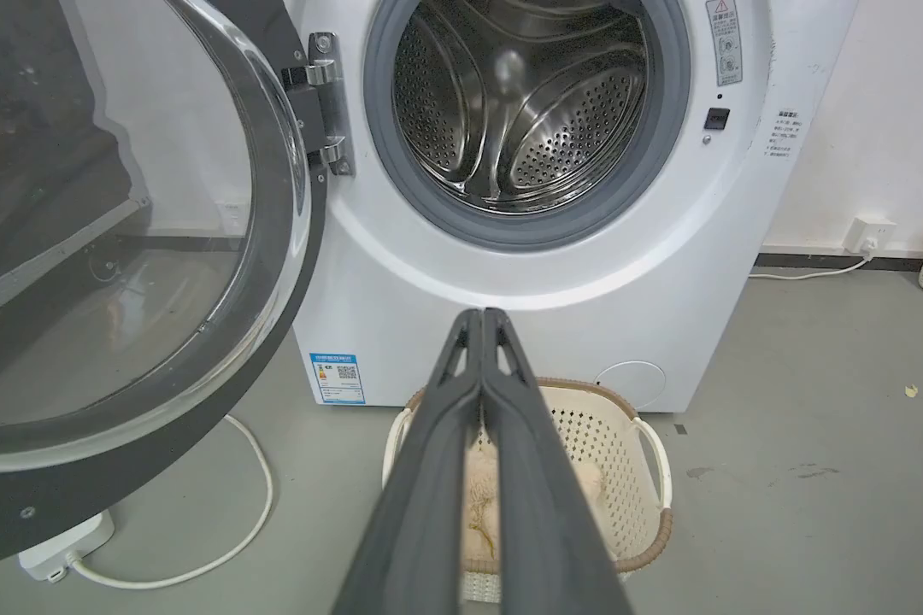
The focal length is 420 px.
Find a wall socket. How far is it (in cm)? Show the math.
Pixel: (871, 229)
Endpoints: (859, 253), (878, 216)
Size in pixels = √((878 - 859)² + (253 - 216)²) = 42 px
Real size ≈ 10.2 cm
Distance = focal length × real size / size in pixels = 420 × 10.2 / 42 = 102.0 cm
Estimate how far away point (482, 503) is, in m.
0.474
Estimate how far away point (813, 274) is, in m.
1.120
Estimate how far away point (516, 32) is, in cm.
69.3
